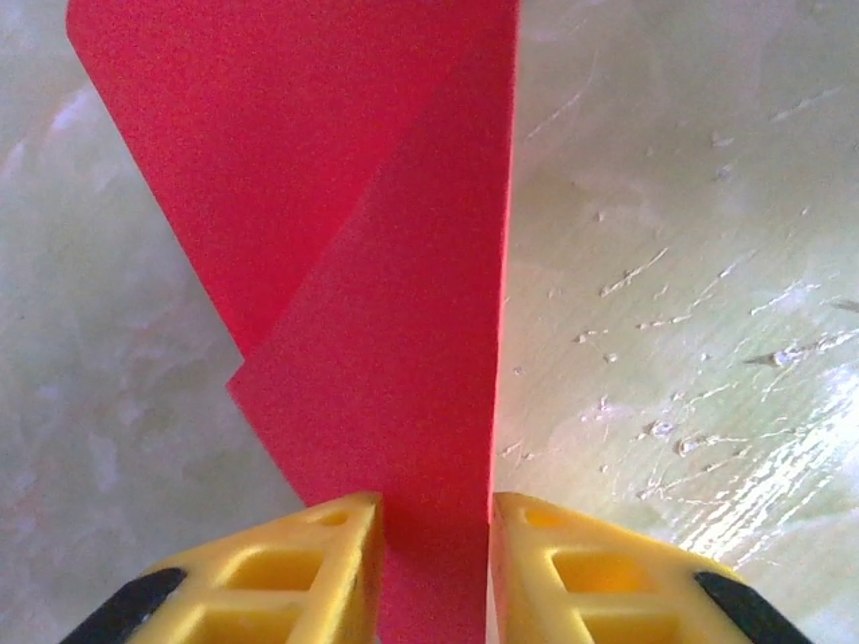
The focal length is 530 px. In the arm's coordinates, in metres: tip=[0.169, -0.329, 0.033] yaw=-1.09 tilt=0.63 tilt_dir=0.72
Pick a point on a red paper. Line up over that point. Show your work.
Red paper: pixel (320, 144)
Going straight down, the gripper lands at: (436, 485)
Gap right in the image ≈ -0.029 m
Gap up in the image ≈ 0.072 m
Image right, in the arm's axes = (cos(yaw), sin(yaw)) = (cos(-1.09), sin(-1.09)) = (0.462, -0.887)
Image up, in the arm's axes = (-sin(yaw), cos(yaw)) = (0.887, 0.462)
Move = gap right × image right + gap up × image up = -0.029 × (0.462, -0.887) + 0.072 × (0.887, 0.462) = (0.050, 0.059) m
Target = tip + move = (0.169, -0.329) + (0.050, 0.059) = (0.219, -0.270) m
Length of the move = √(0.050² + 0.059²) = 0.077 m
Lined up to begin with (within 0.02 m)? 0.077 ≥ 0.02, so no
